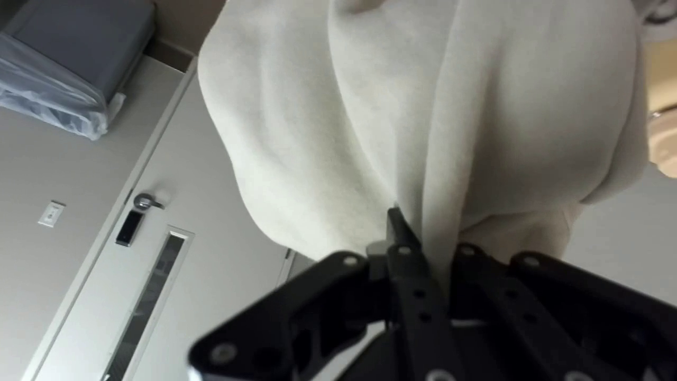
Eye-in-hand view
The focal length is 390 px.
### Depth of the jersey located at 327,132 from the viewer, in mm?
170 millimeters

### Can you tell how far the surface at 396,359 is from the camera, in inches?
3.3 inches

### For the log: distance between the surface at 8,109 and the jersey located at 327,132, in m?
2.452 meters

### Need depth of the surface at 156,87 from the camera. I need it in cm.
225.0 centimeters

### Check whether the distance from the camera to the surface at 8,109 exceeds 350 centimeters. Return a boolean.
false

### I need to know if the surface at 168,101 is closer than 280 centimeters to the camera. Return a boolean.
true

